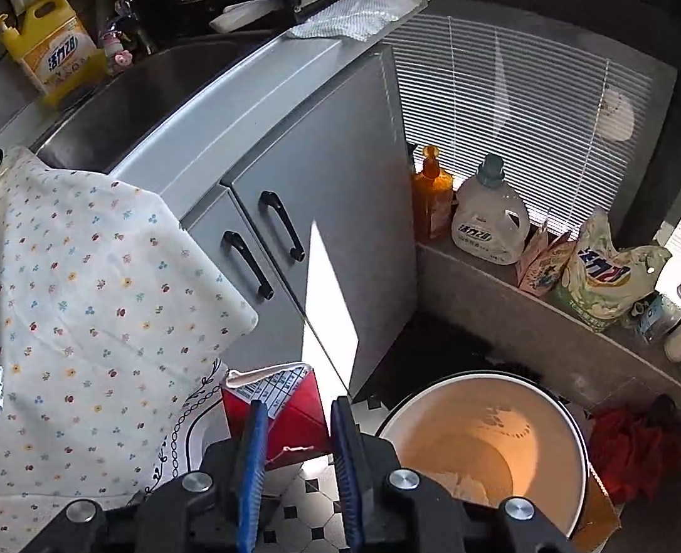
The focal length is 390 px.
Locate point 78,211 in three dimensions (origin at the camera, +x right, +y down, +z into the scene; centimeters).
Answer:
(-23.4, -6.5, 28.9)

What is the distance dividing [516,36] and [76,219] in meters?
0.65

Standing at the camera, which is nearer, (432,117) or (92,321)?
(92,321)

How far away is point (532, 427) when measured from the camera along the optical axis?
412 millimetres

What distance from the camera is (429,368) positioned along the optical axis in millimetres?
1079

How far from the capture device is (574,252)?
0.66 meters

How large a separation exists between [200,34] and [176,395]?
0.55 metres

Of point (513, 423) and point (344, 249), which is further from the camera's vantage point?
point (344, 249)

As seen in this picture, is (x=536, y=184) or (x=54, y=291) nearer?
(x=54, y=291)

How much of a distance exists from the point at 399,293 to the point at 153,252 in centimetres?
69.5

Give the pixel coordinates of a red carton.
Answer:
(280, 400)

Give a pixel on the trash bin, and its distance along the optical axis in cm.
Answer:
(484, 444), 53.1 cm

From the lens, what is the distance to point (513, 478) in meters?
0.49

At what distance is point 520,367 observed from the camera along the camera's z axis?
1016 millimetres

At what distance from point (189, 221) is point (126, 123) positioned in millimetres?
417

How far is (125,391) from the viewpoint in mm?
297

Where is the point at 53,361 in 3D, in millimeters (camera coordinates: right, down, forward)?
(-223, 63, 236)

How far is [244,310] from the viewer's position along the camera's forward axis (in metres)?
0.38

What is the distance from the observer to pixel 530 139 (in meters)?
0.63
